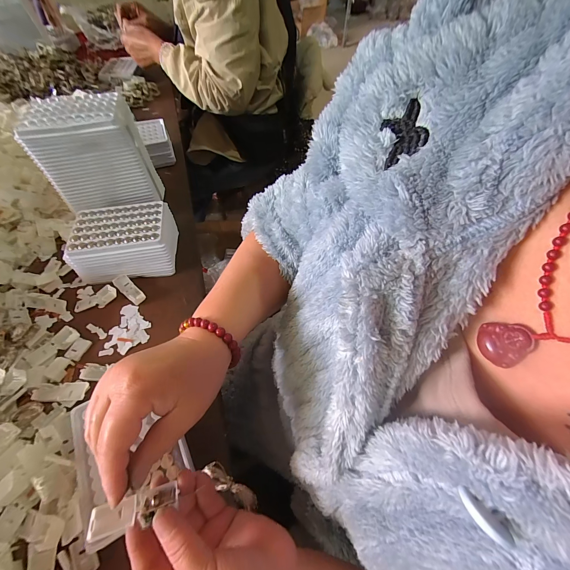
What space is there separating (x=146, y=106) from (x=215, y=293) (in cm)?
76.1

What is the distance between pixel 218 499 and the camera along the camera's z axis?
0.765 ft

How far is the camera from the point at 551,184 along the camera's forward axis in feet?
0.419

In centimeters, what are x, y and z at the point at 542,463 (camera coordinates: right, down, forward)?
(8.8, 6.1, 9.4)

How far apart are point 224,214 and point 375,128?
149.5 centimetres

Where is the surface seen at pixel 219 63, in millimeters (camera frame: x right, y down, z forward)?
(-163, -551, 678)

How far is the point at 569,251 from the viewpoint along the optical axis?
133 millimetres

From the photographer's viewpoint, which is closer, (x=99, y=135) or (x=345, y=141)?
(x=345, y=141)

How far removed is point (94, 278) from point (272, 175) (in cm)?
83.6

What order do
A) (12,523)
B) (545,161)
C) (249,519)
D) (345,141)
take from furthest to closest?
(12,523) > (249,519) > (345,141) > (545,161)

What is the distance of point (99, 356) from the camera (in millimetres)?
345

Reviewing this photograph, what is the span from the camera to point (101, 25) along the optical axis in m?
1.015

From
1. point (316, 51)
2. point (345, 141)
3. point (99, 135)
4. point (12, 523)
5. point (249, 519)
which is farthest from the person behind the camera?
point (316, 51)

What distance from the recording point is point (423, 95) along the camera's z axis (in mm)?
157

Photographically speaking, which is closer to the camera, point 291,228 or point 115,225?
point 291,228

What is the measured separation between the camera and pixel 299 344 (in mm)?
251

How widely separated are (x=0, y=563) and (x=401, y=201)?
417mm

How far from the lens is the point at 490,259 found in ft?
0.473

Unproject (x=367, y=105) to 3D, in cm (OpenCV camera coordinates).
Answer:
(5.1, -11.1, 16.9)

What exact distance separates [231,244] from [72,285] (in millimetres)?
809

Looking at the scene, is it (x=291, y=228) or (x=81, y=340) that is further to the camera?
(x=81, y=340)

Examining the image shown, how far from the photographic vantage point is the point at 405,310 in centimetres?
14.7

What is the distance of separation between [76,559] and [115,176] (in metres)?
0.456
